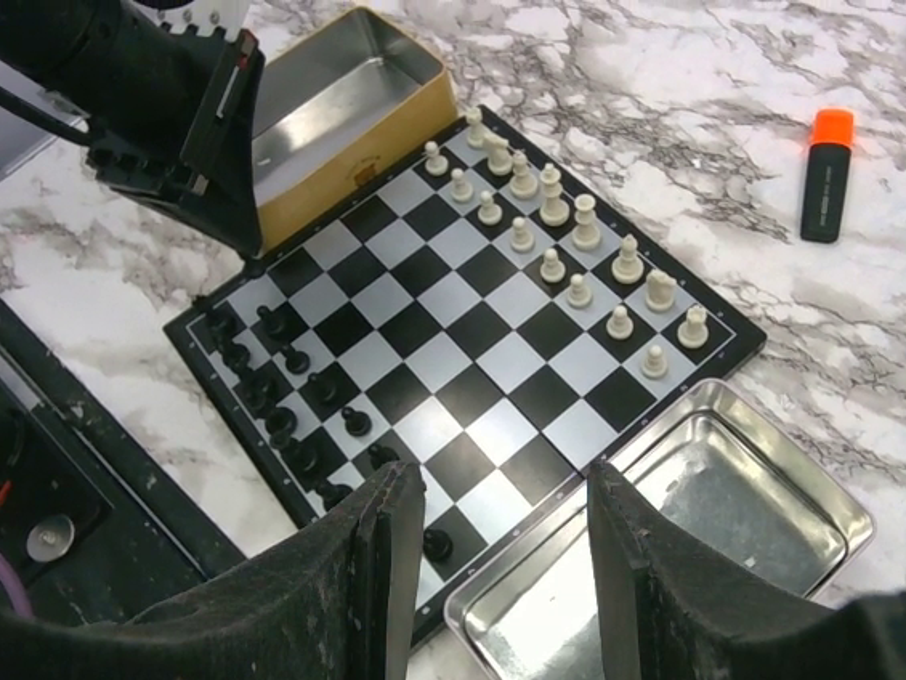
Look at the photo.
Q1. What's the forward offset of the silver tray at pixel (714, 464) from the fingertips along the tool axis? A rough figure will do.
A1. 6 inches forward.

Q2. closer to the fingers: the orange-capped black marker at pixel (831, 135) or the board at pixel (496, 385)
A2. The board is the closer one.

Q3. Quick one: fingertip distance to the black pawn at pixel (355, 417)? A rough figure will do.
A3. The gap is 11 inches.

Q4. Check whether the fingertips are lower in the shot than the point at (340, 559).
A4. No.

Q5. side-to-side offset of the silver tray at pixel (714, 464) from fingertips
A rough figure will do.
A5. Just about 4 inches to the right.

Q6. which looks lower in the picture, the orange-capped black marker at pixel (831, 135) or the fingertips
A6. In the picture, the fingertips appear lower than the orange-capped black marker at pixel (831, 135).

